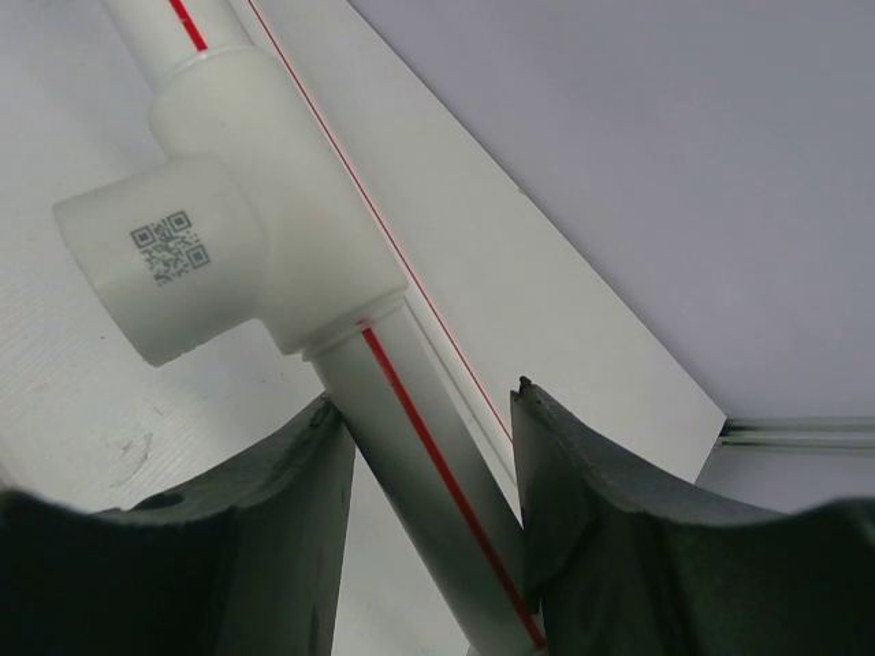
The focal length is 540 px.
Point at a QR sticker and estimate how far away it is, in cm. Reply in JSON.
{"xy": [171, 248], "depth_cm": 10.0}
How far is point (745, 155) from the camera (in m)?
0.437
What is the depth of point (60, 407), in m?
0.412
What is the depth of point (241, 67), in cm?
11.2
